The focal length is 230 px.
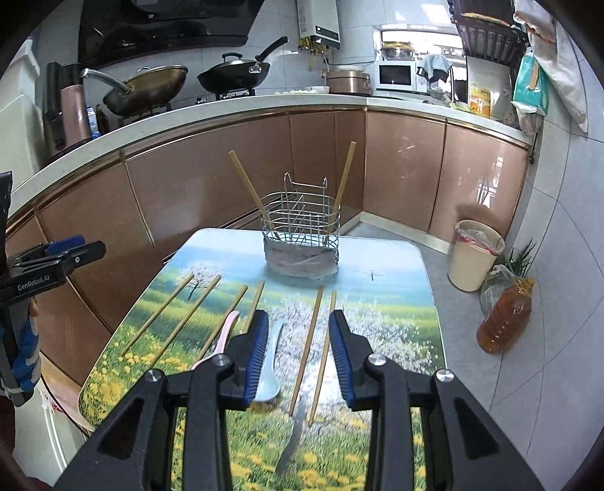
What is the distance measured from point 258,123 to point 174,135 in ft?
0.906

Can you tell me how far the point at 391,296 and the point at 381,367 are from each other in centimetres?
34.7

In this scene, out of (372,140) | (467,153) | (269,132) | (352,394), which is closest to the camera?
(352,394)

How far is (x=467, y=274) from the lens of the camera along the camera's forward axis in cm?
86.9

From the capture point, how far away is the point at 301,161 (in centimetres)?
85.2

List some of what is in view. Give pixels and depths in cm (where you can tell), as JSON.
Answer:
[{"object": "oil bottle", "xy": [506, 317]}, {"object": "landscape-print table", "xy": [385, 272], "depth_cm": 44.1}, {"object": "pink spoon", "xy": [227, 332]}, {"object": "waste bin", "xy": [474, 257], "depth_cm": 80.1}, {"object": "pale blue spoon", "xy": [270, 374], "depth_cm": 28.1}, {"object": "wire utensil basket", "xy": [302, 242]}]

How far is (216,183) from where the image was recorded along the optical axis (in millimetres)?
619

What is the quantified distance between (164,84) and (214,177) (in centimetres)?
38.3

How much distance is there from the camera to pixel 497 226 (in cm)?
84.6

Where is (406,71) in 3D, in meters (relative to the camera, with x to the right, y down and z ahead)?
(0.744, -1.265, 1.094)

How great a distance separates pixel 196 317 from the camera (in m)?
0.378

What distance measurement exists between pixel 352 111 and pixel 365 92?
22.04 inches

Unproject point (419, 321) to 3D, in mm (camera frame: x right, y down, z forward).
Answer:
(201, 112, 338)

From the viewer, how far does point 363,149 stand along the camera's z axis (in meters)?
1.163

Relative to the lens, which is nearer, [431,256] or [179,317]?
[179,317]

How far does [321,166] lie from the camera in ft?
3.114

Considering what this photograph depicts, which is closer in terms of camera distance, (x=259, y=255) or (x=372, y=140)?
(x=259, y=255)

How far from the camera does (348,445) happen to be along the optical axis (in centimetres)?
20.3
